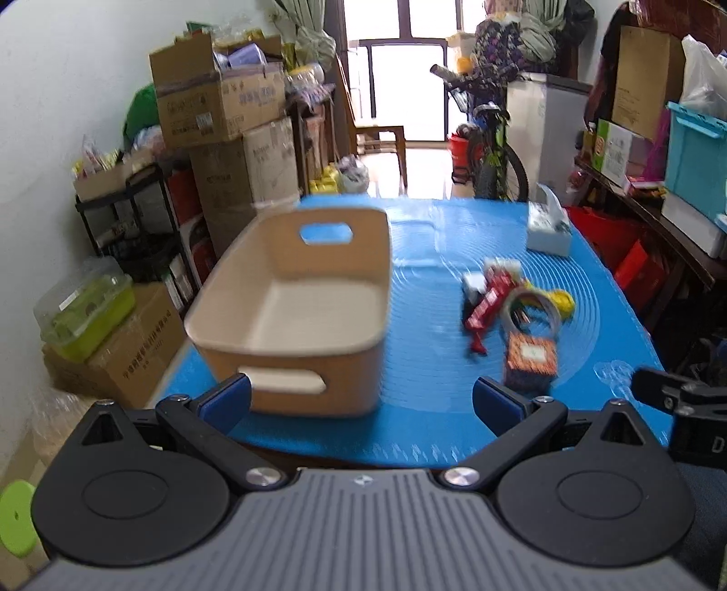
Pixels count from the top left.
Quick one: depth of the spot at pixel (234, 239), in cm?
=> ~117.4 cm
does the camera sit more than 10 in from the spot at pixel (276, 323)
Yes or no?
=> yes
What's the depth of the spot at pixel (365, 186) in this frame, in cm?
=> ~192.8 cm
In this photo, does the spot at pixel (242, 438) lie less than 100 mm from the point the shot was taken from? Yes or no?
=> no
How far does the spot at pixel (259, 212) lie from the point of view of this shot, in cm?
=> ~110.7 cm
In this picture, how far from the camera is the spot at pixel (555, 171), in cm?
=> ~137.0 cm
